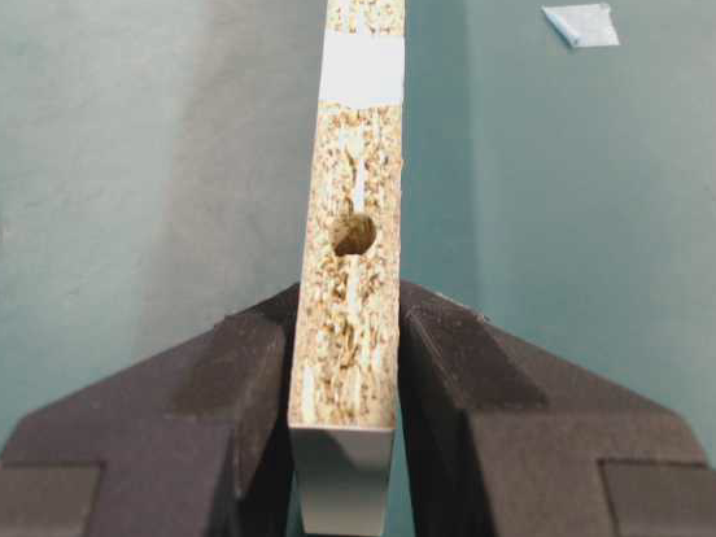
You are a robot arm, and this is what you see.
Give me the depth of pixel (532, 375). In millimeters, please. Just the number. 95
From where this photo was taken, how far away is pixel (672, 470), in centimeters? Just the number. 7.5
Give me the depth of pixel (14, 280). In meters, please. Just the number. 0.184
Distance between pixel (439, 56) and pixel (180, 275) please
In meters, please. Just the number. 0.094
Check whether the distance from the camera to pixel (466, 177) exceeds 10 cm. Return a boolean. true
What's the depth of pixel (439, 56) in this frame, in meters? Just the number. 0.225
